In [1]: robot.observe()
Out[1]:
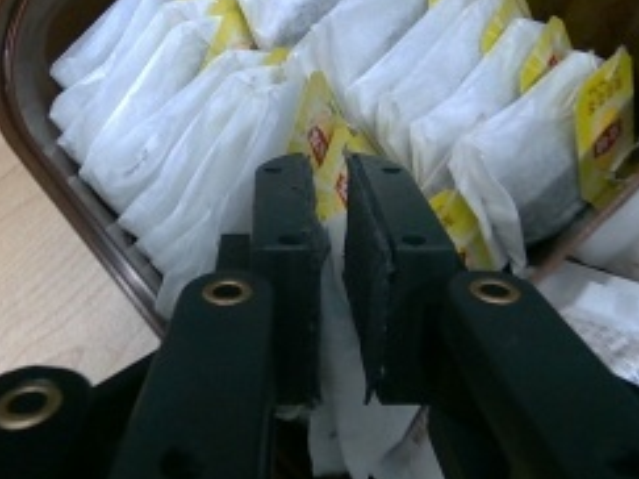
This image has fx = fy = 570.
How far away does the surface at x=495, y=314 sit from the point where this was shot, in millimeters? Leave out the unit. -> 73
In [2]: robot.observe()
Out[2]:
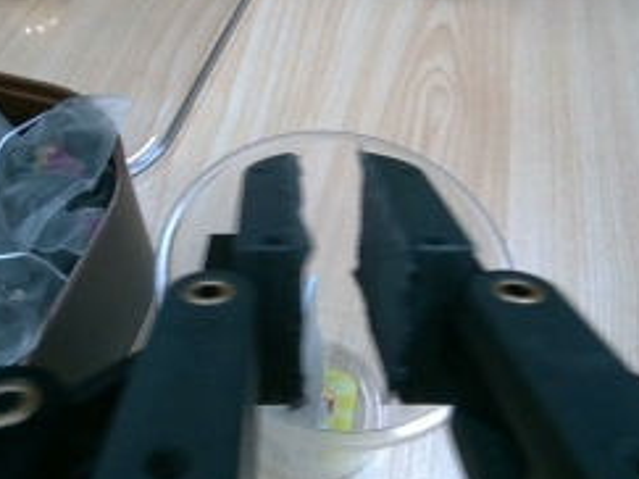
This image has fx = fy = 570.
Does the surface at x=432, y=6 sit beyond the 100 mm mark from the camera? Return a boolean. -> True
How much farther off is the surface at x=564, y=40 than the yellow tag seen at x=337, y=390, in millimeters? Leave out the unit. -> 115
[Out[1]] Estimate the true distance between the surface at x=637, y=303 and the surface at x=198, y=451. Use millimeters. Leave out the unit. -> 99
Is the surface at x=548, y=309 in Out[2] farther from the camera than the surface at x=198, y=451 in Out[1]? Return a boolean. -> True
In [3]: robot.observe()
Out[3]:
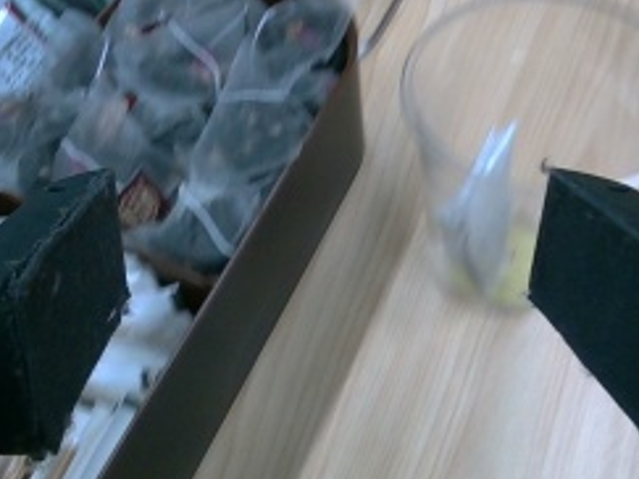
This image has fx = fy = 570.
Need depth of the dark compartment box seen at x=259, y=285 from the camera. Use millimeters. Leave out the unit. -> 193
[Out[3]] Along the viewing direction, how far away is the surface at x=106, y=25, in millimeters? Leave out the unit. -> 231
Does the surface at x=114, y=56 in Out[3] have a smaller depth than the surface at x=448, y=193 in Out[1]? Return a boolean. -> False
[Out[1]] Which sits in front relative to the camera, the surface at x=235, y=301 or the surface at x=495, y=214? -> surface at x=235, y=301
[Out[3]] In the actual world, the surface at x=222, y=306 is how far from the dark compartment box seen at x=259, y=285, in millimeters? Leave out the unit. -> 23
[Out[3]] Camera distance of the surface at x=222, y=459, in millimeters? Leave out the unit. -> 201
